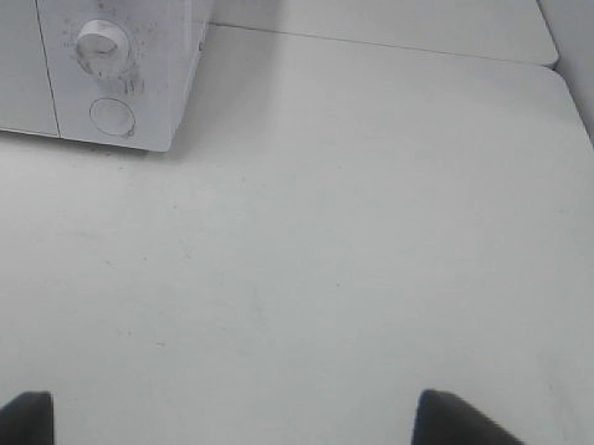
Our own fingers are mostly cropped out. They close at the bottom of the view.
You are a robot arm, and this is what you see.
The distance from the fingertips to the microwave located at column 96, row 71 is 38 centimetres.
The distance from the fingertips to the round button located at column 113, row 117 is 42 centimetres.
